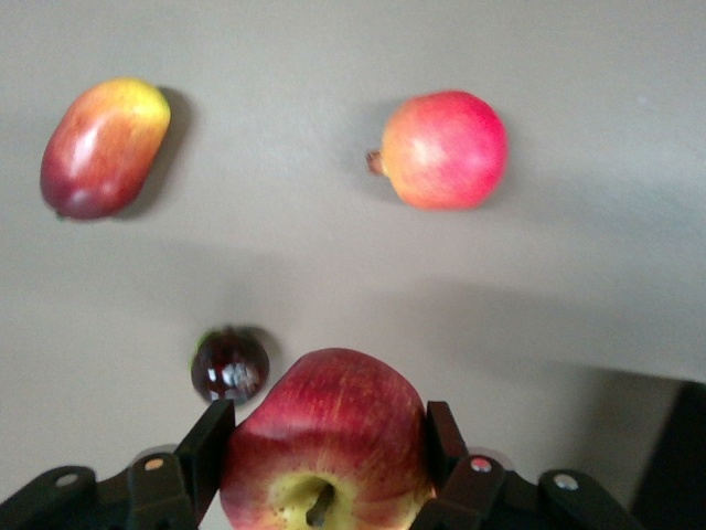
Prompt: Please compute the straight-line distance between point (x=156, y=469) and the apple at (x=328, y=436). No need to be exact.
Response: 45 mm

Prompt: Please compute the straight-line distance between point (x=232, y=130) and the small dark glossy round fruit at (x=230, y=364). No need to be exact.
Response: 177 mm

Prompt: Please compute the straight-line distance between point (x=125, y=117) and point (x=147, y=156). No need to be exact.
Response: 30 mm

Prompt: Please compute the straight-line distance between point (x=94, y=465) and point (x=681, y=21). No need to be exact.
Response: 605 mm

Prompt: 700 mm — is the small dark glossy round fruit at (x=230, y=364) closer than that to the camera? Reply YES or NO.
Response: YES

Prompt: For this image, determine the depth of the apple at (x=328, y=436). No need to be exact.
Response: 121 mm

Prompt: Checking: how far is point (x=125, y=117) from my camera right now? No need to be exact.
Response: 287 mm

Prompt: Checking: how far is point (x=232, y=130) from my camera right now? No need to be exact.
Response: 326 mm

